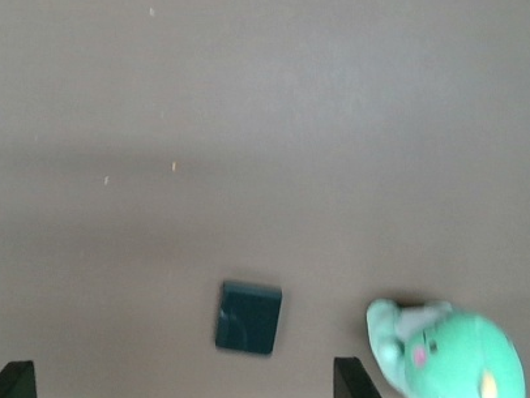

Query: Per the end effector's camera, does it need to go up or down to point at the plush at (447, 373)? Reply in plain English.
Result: To face the plush at (447, 373) head-on, the arm should shift in its camera frame down.
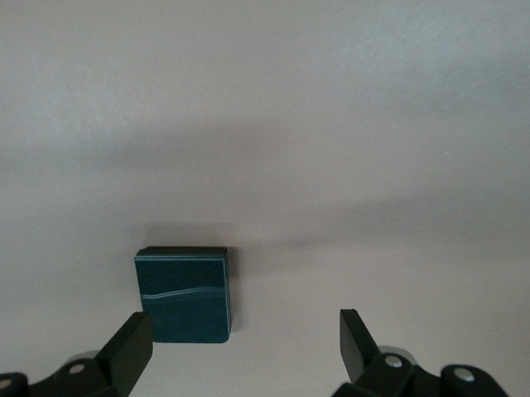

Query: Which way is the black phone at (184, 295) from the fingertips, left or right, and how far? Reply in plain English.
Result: To line the gripper up with the black phone at (184, 295), it needs to move 2.1 in left.
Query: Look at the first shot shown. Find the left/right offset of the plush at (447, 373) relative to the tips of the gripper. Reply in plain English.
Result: Measured sideways from the fingers, the position of the plush at (447, 373) is 8.5 in right.
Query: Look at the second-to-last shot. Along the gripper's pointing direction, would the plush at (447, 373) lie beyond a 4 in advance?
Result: Yes
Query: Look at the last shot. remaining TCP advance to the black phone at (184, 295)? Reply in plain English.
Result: The gripper's remaining advance to be level with the black phone at (184, 295) is 3.3 in.
